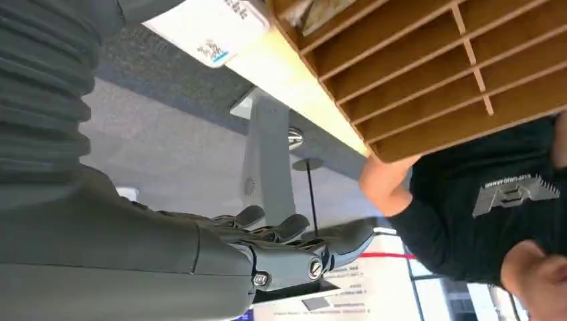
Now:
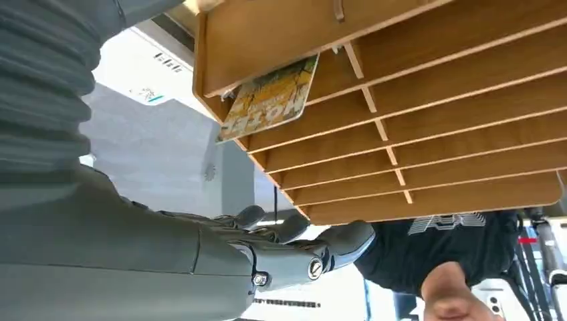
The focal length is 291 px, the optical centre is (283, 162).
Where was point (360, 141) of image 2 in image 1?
[432, 40]
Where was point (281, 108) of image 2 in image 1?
out of view
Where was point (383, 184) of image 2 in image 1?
[460, 94]
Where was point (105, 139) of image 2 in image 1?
[151, 172]
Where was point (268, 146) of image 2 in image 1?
[339, 65]
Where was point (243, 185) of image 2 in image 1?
[285, 196]
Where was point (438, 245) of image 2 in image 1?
[509, 225]
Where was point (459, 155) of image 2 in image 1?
[548, 28]
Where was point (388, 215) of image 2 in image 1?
[468, 131]
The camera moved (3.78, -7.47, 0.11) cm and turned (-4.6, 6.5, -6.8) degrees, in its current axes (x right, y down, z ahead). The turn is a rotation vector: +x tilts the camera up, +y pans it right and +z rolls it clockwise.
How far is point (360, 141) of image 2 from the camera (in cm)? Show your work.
Match in image 1: (432, 40)
Lens distortion: small
Without the rotation = (432, 40) rotated by (4.6, -6.5, 6.8) degrees = (411, 35)
Shift in y = 35 - 141 = -106 px
Pixels from centre = 35 - 162 = -127 px
Depth = (focal length * move down - pixels from centre * move ahead) / shift = (291 * (-7.47) - (-127) * 0.11) / (-106) = (-2173.77 - (-13.97)) / (-106) = -2159.8 / (-106) = 20.4 cm
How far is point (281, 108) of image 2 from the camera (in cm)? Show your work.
Match in image 1: out of view, so can't triangulate
Depth by eye ~ 14.0 cm
